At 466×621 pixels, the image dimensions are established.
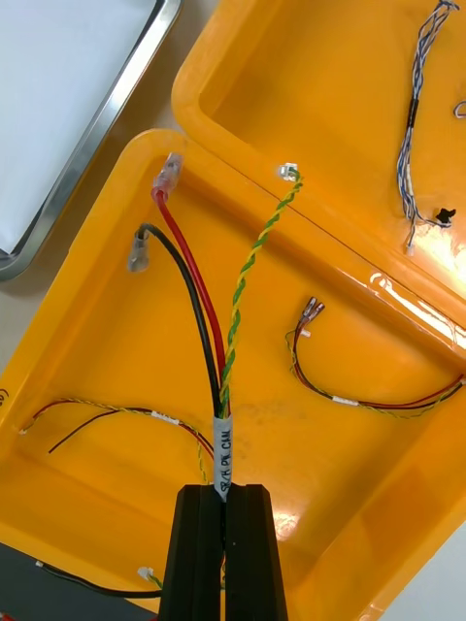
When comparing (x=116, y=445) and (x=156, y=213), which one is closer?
(x=156, y=213)

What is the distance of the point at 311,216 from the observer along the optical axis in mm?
229

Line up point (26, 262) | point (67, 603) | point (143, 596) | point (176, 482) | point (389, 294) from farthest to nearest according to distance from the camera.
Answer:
point (67, 603) > point (176, 482) > point (143, 596) > point (26, 262) > point (389, 294)

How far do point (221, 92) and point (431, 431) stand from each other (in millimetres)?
325

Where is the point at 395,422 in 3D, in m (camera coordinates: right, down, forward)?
(0.150, 0.099, 0.335)

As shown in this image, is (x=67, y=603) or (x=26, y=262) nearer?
(x=26, y=262)

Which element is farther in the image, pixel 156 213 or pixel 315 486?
pixel 315 486

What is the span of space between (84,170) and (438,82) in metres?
0.256

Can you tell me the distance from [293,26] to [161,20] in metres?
0.093

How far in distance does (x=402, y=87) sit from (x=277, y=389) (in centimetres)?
24.7

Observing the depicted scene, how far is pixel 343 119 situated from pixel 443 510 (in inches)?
11.84

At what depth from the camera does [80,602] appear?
0.368 metres

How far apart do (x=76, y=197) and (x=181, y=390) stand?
172 millimetres

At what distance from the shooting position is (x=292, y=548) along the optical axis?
363 mm

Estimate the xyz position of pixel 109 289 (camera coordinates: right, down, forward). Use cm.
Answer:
(-9.0, -1.6, 29.9)

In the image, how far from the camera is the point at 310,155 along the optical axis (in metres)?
0.281

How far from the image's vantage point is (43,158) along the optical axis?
0.274 m

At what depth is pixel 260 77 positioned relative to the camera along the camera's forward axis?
0.268m

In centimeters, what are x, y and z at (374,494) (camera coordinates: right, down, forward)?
(13.8, 17.0, 35.0)

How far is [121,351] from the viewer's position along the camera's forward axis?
311 millimetres

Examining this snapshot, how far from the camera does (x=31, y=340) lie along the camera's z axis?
0.784 feet

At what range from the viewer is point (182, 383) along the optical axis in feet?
1.046

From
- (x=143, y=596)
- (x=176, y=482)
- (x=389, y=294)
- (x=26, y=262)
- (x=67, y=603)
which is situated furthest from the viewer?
(x=67, y=603)
